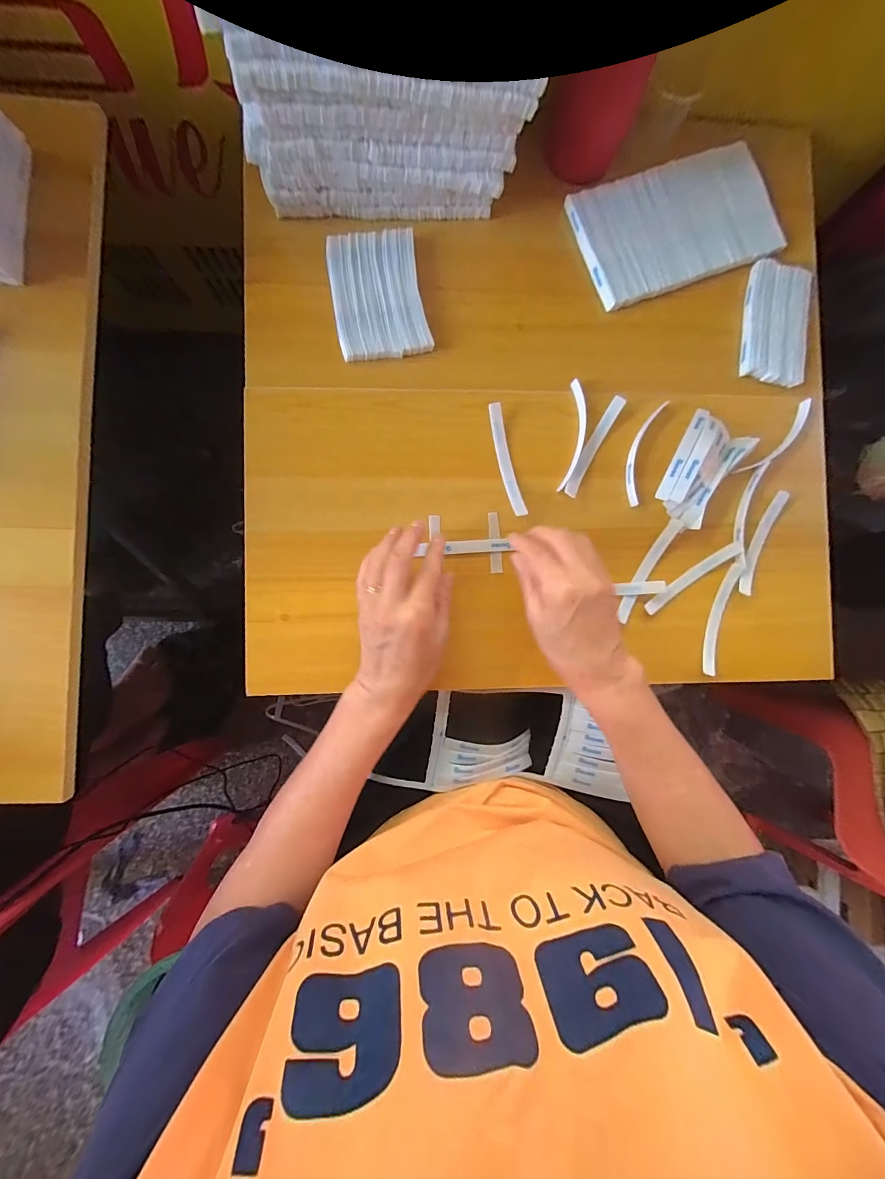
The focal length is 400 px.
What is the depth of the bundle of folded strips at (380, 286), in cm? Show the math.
Edge pixels: (369, 231), (389, 359)
True size ~ 12.7 cm
Apparent size = sqrt((389 - 369)**2 + (359 - 231)**2) = 130 px
Distance = focal length * true size / apparent size = 400 * 12.7 / 130 = 39.1 cm
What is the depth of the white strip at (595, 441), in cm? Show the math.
Edge pixels: (621, 395), (567, 495)
True size ~ 11.3 cm
Apparent size = sqrt((621 - 567)**2 + (495 - 395)**2) = 114 px
Distance = focal length * true size / apparent size = 400 * 11.3 / 114 = 39.6 cm
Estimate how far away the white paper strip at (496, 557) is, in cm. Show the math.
Edge pixels: (493, 512), (496, 573)
True size ~ 6.2 cm
Apparent size = sqrt((496 - 493)**2 + (573 - 512)**2) = 61 px
Distance = focal length * true size / apparent size = 400 * 6.2 / 61 = 40.7 cm
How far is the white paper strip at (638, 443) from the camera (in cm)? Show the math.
Edge pixels: (662, 402), (631, 507)
True size ~ 11.1 cm
Apparent size = sqrt((662 - 631)**2 + (507 - 402)**2) = 109 px
Distance = focal length * true size / apparent size = 400 * 11.1 / 109 = 40.7 cm
